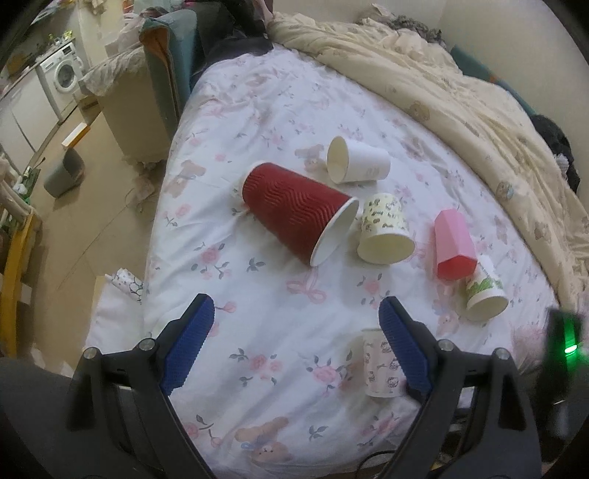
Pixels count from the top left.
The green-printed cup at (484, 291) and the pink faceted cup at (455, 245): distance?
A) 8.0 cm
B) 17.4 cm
A
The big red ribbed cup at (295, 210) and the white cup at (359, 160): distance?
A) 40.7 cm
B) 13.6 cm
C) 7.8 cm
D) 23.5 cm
B
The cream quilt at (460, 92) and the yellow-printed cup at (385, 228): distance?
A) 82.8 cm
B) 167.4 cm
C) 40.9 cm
A
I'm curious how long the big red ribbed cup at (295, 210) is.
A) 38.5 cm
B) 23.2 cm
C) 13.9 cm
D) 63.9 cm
C
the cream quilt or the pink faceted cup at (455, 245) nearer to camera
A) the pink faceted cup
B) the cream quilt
A
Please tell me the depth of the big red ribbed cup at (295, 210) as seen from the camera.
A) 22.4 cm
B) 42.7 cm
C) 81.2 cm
A
